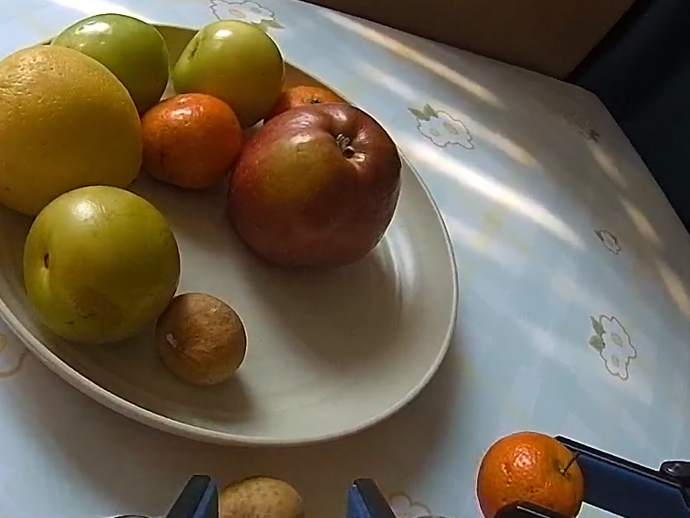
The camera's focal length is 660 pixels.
Prompt: Across, is the red apple @ 313,193 bigger than 30 millimeters? Write 1 for yes and 0 for no.
Response: 1

Prompt: Which sits closer to the camera, the large yellow citrus @ 50,125 or the cream plate @ 341,347, in this frame?
Response: The large yellow citrus.

